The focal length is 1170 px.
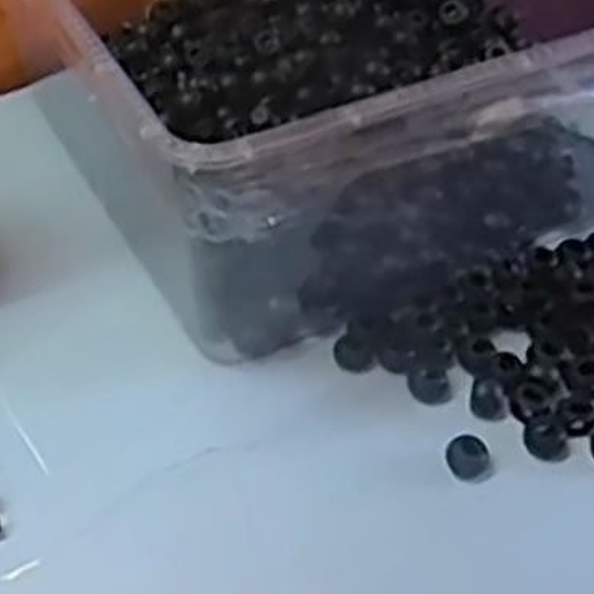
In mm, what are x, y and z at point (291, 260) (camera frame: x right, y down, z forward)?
(-3, -18, 570)

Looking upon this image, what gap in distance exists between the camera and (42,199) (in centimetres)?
61.3

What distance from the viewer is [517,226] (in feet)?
1.963

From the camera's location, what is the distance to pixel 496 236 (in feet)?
1.948

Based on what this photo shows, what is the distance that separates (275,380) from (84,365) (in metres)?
0.089

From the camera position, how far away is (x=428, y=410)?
1.724ft

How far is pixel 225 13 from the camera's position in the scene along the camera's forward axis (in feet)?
2.221

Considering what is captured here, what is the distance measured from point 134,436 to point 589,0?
335mm

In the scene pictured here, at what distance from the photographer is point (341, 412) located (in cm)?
52.8

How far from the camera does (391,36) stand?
2.205 ft

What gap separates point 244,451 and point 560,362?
0.152 meters

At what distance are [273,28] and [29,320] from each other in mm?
235

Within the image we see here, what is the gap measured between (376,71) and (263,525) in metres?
0.273

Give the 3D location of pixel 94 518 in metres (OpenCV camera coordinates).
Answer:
(-0.083, 0.091, 0.476)

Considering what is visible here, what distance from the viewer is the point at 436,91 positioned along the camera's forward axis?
457 mm

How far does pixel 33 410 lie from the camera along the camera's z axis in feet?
1.688

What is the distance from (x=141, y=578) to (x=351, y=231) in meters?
0.205

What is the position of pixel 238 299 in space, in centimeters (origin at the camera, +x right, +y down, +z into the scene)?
(-2.8, 0.1, 55.5)
